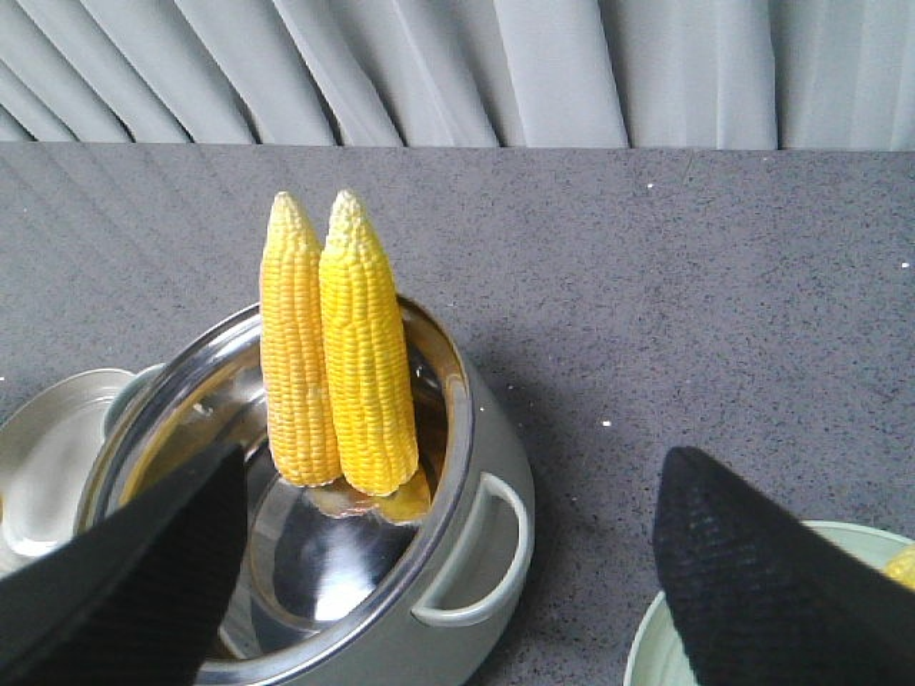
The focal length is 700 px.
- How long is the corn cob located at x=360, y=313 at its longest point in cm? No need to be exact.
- 18 cm.
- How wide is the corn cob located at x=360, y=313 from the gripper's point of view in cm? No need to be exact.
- 4 cm.
